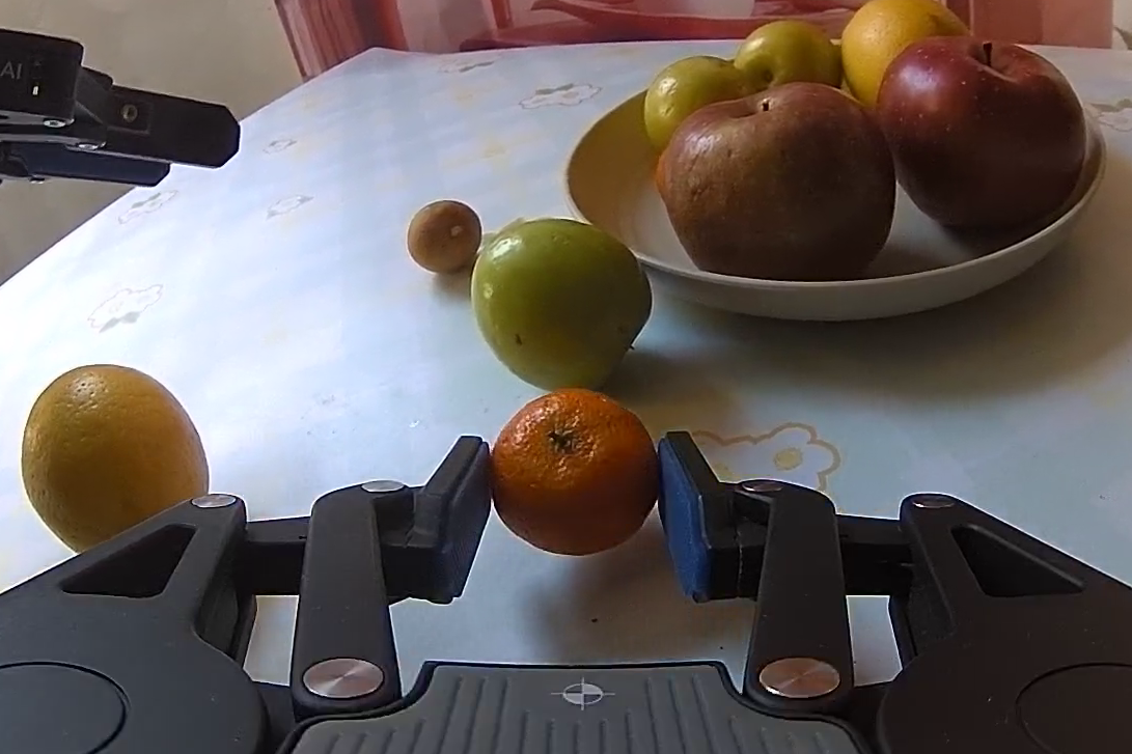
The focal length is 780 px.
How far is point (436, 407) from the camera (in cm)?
22.3
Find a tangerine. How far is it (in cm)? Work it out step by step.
Position in the image: (574, 471)
Edges: (574, 388), (574, 556)
Apparent span = 556 - 388 = 168 px
Actual span ≈ 2.9 cm
Depth = focal length × actual span / apparent span = 780 × 2.9 / 168 = 13.5 cm
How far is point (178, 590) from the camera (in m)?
0.066
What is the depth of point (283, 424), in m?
0.231
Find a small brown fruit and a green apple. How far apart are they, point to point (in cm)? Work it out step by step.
Small brown fruit: pixel (444, 235), depth ≈ 27.7 cm
Green apple: pixel (560, 300), depth ≈ 19.2 cm
Gap across the image ≈ 4.7 cm
Depth gap = 27.7 - 19.2 = 8.5 cm
Distance = √(gap across the image² + depth gap²) = √(4.7² + 8.5²) = 9.7 cm
